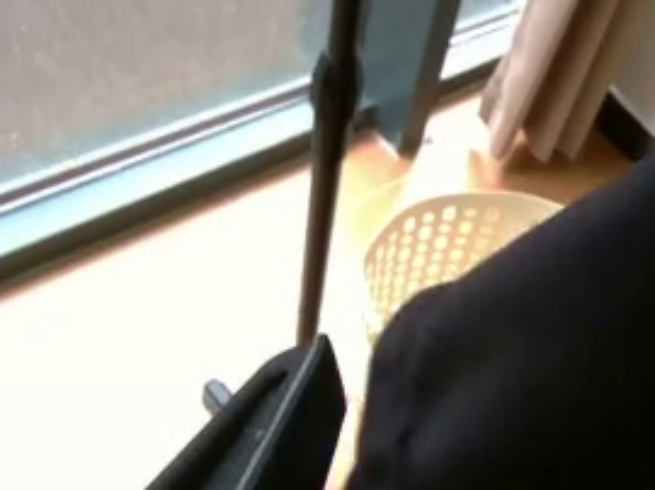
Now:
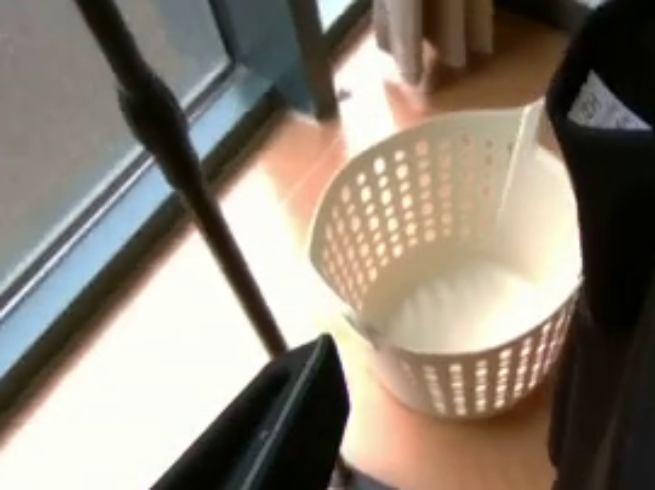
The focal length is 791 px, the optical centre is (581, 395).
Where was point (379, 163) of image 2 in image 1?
[450, 211]
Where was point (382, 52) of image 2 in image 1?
[479, 119]
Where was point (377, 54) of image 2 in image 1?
[474, 119]
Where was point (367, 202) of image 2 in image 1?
[423, 240]
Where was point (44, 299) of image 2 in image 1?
[79, 200]
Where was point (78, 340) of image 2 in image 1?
[91, 251]
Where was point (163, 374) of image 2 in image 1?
[157, 315]
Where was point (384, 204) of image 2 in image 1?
[436, 249]
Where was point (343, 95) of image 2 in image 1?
[427, 141]
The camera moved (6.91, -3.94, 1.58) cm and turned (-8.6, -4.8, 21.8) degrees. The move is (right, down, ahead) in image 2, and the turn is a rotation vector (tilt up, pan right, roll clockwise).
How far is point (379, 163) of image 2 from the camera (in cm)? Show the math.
In image 1: (450, 211)
Lens distortion: small
With the camera's turn undone = (450, 211) rotated by (8.6, 4.8, -21.8) degrees = (429, 139)
Parallax in x = 429 − 379 = 50 px
Pixels from centre = 429 − 581 = -152 px
Depth = (focal length × move right − pixels from centre × move ahead) / parallax = (791 × 6.91 − (-152) × 1.58) / 50 = (5465.81 − (-240.16)) / 50 = 5705.97 / 50 = 114.1 cm
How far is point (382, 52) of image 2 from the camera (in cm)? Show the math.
In image 1: (479, 119)
Lens distortion: small
With the camera's turn undone = (479, 119) rotated by (8.6, 4.8, -21.8) degrees = (418, 35)
Parallax in x = 418 − 382 = 36 px
Pixels from centre = 418 − 581 = -163 px
Depth = (focal length × move right − pixels from centre × move ahead) / parallax = (791 × 6.91 − (-163) × 1.58) / 36 = (5465.81 − (-257.54)) / 36 = 5723.35 / 36 = 159.0 cm
